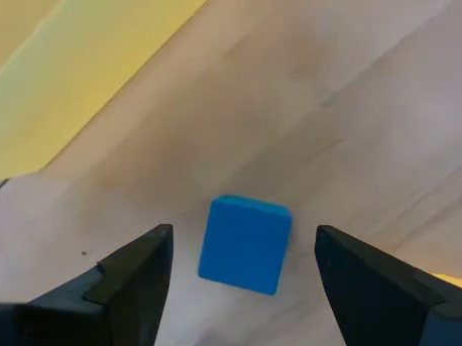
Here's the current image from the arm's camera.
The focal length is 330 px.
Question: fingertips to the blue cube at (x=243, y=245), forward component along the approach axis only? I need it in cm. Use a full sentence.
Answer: Measured along the approach axis, the fingertips are short of the blue cube at (x=243, y=245) by 1.7cm.

